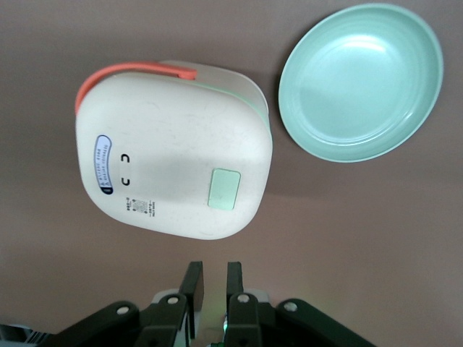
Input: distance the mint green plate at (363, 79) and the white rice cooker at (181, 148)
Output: 27.1 cm
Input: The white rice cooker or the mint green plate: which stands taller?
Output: the white rice cooker
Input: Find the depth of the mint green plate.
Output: 36.7 cm
